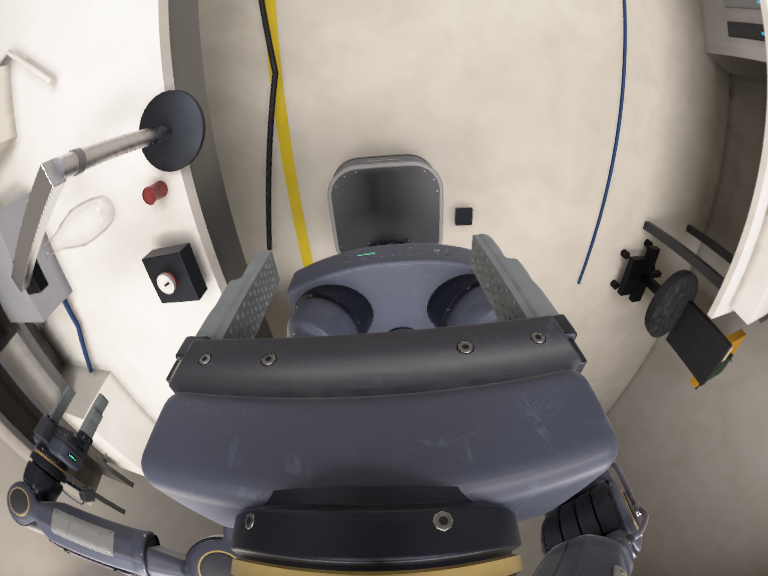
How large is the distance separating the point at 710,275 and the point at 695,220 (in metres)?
1.025

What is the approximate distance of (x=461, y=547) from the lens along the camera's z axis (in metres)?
0.030

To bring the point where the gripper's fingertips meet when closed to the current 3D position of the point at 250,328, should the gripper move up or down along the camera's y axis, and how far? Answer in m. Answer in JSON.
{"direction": "down", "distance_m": 0.035}

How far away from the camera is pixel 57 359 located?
86.7cm

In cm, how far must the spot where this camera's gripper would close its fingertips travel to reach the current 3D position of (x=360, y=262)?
40.9

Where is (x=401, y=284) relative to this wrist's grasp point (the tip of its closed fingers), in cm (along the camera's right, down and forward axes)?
(4.1, 1.0, 42.1)

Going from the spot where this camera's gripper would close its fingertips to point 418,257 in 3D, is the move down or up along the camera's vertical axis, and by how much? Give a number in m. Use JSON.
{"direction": "up", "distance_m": 0.041}

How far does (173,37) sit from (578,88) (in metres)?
1.703

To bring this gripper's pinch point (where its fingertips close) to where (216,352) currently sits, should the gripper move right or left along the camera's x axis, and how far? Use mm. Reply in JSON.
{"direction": "left", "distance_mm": 41}

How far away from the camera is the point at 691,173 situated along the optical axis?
1241 millimetres

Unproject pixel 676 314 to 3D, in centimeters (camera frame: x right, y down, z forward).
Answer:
(194.7, 17.6, 129.3)

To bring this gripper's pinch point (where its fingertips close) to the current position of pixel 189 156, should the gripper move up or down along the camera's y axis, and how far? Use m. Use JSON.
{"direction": "up", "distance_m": 0.252}

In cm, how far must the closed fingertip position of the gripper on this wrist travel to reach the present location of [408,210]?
109.1

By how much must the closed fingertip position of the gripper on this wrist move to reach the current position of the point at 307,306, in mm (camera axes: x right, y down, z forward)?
(-136, 52, 379)

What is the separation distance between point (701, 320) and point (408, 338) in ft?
7.546

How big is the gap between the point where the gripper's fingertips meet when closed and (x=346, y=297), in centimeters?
40.6

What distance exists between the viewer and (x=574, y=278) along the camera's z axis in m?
1.737

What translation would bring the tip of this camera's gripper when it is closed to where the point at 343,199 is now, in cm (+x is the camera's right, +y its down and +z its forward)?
(-15.8, -34.3, 100.5)

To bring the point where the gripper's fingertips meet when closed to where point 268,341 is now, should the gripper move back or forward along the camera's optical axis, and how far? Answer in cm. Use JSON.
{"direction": "back", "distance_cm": 8.5}

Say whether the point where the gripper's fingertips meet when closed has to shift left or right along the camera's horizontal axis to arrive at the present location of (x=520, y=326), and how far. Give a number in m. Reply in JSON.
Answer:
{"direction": "right", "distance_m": 0.044}
